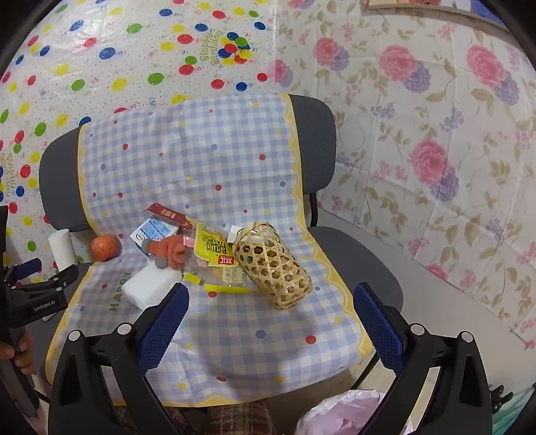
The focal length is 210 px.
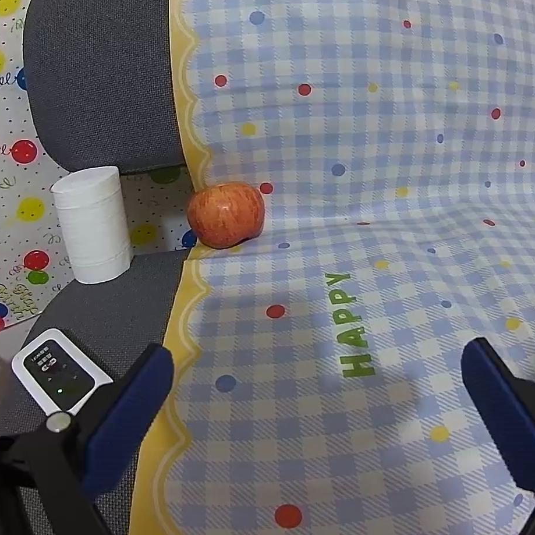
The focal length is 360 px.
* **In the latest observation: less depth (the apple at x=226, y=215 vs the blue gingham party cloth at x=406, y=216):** the apple
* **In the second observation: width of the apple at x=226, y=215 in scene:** 80 mm
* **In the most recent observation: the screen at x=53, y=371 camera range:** 208 mm
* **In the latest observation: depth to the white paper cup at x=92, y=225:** 294 mm
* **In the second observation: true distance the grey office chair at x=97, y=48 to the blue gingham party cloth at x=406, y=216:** 399 mm
